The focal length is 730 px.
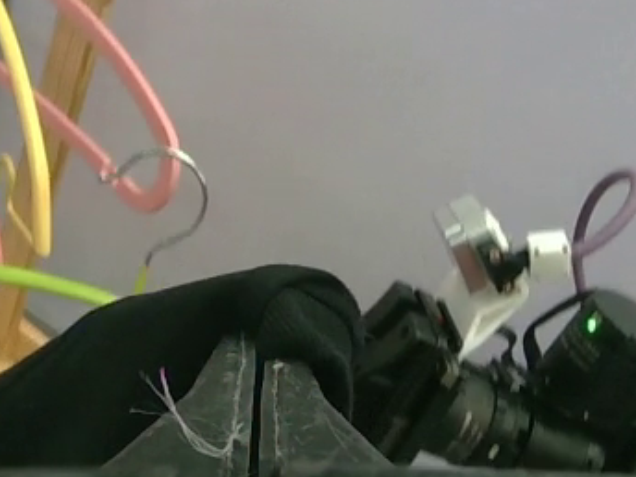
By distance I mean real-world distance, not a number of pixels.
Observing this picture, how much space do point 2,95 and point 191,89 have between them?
28.1 cm

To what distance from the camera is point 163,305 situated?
0.532 feet

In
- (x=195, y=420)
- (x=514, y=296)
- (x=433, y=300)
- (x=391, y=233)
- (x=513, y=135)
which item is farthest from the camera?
(x=391, y=233)

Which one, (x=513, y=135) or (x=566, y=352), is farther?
(x=513, y=135)

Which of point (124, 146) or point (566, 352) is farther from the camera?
point (124, 146)

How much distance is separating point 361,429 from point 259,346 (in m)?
0.262

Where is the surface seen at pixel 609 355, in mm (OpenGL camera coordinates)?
(146, -59, -373)

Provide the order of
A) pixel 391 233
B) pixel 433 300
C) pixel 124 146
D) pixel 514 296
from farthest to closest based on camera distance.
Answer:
pixel 124 146
pixel 391 233
pixel 433 300
pixel 514 296

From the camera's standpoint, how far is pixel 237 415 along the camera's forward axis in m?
0.098

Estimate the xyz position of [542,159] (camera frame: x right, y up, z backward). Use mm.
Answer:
(216, 75, -723)

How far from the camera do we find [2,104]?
0.922 meters

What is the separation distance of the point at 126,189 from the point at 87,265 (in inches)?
17.94

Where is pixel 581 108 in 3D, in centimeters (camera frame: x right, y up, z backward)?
(24.4, 12.1, -69.8)

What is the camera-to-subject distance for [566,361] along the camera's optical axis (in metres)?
0.385

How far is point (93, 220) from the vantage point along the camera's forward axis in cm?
93.2

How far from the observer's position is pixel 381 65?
746mm

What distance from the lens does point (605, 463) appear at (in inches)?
15.96

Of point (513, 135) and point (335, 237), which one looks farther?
point (335, 237)

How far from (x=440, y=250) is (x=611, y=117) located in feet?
0.686

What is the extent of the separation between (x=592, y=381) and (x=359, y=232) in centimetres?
44.8

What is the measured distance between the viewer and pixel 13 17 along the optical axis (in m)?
0.874

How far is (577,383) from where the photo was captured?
384mm

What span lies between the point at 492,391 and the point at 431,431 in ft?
0.144
